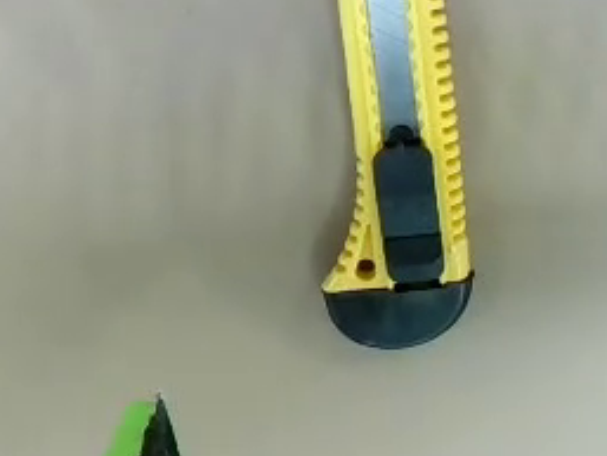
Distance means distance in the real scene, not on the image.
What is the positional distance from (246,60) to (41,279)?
89mm

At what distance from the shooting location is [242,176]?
21.3cm

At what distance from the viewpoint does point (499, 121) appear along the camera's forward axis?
0.199 meters

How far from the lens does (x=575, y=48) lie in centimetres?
18.9

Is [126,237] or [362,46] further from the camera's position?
[126,237]

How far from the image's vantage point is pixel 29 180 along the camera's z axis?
221mm

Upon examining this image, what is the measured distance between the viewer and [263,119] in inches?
8.11

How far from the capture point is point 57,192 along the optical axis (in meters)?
0.222

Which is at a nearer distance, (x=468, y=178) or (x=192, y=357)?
(x=468, y=178)

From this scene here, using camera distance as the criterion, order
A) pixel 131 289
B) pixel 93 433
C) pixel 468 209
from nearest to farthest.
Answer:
pixel 468 209 → pixel 131 289 → pixel 93 433

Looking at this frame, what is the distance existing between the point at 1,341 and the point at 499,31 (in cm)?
16.8

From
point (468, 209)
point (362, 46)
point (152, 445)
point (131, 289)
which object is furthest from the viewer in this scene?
point (131, 289)

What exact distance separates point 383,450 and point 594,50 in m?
0.129

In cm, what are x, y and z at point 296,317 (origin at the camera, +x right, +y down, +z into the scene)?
(-0.2, 2.4, 22.9)

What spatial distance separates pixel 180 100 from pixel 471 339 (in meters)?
0.099

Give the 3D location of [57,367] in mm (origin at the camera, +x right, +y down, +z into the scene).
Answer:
(-73, 43, 247)

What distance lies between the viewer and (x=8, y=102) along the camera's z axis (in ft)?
0.696

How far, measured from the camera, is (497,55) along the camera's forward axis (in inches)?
7.58

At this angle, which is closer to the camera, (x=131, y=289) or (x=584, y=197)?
(x=584, y=197)

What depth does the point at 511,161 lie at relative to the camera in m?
0.203

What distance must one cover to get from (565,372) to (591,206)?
0.051 meters

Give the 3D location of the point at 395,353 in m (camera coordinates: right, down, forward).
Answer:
(0.025, 0.034, 0.231)

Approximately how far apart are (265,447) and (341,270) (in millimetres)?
71
